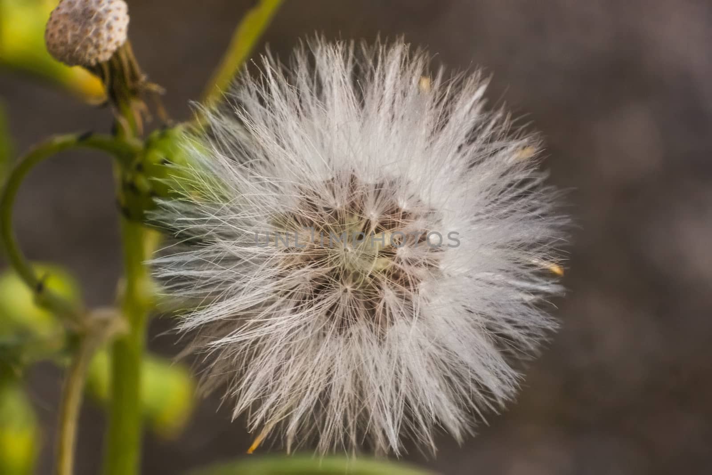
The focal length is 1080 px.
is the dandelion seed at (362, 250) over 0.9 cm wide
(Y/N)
Y
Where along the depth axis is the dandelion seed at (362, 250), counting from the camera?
The distance between the lens and the dandelion seed at (362, 250) is 57 mm.
